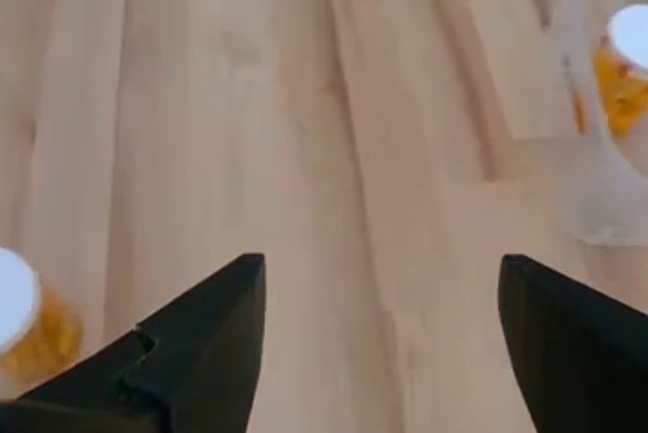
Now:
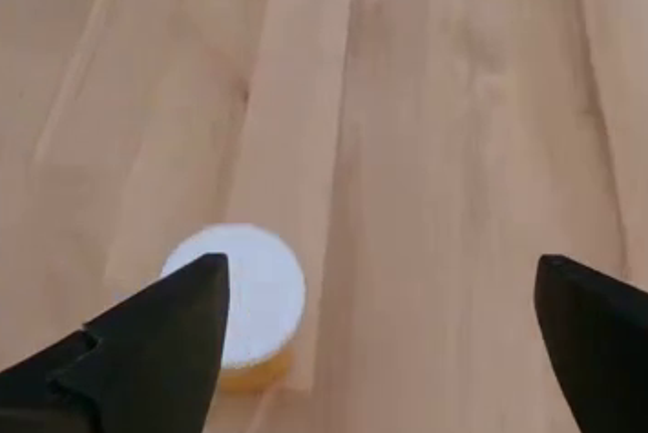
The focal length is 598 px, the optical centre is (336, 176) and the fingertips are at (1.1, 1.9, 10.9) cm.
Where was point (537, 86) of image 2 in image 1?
[288, 71]
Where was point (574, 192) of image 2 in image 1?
[319, 157]
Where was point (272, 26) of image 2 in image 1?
[54, 63]
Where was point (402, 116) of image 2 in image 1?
[171, 120]
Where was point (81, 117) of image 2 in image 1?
out of view
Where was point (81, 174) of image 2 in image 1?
out of view
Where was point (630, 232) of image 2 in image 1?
[366, 179]
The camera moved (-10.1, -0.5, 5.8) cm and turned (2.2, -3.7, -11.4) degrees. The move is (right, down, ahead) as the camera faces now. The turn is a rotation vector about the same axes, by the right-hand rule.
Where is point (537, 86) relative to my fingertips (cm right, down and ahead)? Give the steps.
Same point in image 1: (288, 71)
Lens distortion: small
With the camera's turn undone = (288, 71) rotated by (-2.2, 3.7, 11.4) degrees = (346, 91)
Disparity in x = 346 - 537 = -191 px
Pixels from centre = 346 - 336 = 10 px
Depth = (focal length × move right - pixels from centre × move ahead) / disparity = (598 × (-10.1) - 10 × 5.8) / (-191) = (-6039.8 - 58) / (-191) = -6097.8 / (-191) = 31.9 cm
Right of the camera = (x - centre x) × depth / focal length = (537 - 336) × 31.9 / 598 = 10.7 cm
Down from the camera = (y - centre y) × depth / focal length = (86 - 176) × 31.9 / 598 = -4.8 cm
Offset = (right, down, depth) - fingertips = (10.7, -4.8, 31.9) - (1.1, 1.9, 10.9) = (9.6, -6.7, 21.0) cm
Between the fingers? no
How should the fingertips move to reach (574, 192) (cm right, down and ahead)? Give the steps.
Same point in image 1: (319, 157)
Lens distortion: small
With the camera's turn undone = (319, 157) rotated by (-2.2, 3.7, 11.4) degrees = (359, 181)
Disparity in x = 359 - 574 = -215 px
Pixels from centre = 359 - 336 = 23 px
Depth = (focal length × move right - pixels from centre × move ahead) / disparity = (598 × (-10.1) - 23 × 5.8) / (-215) = (-6039.8 - 133.4) / (-215) = -6173.2 / (-215) = 28.7 cm
Right of the camera = (x - centre x) × depth / focal length = (574 - 336) × 28.7 / 598 = 11.4 cm
Down from the camera = (y - centre y) × depth / focal length = (192 - 176) × 28.7 / 598 = 0.8 cm
Offset = (right, down, depth) - fingertips = (11.4, 0.8, 28.7) - (1.1, 1.9, 10.9) = (10.3, -1.1, 17.8) cm
Between the fingers? no
